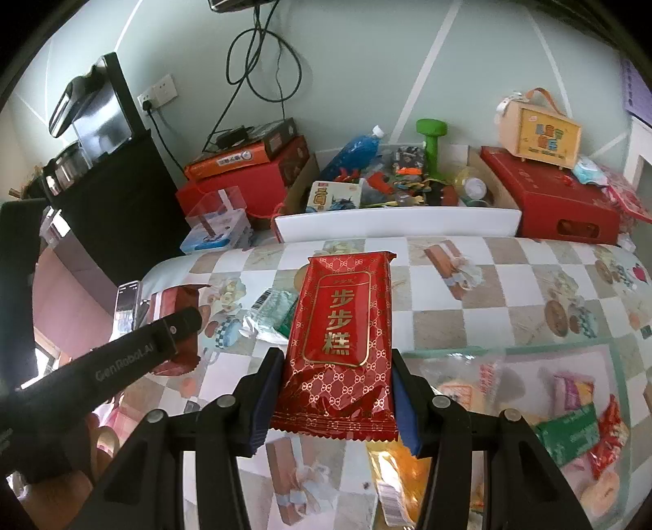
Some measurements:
Depth of the green wrapper at (277, 314) from the viewer?

27.5 cm

how far point (218, 261) from the green wrapper at (277, 314)

19.8 cm

Could you estimate how far the bright red patterned snack packet at (342, 338) is from the camera?

11.5 cm

Could you estimate how far the white box at (395, 224) is from the camera?

36.4 cm

Estimate how far from the lens point (424, 97) is.

43.0 cm

In this image, which is closer: point (508, 417) or point (218, 261)?

Point (508, 417)

Which one's nearer, point (241, 367) or point (475, 345)?

Point (475, 345)

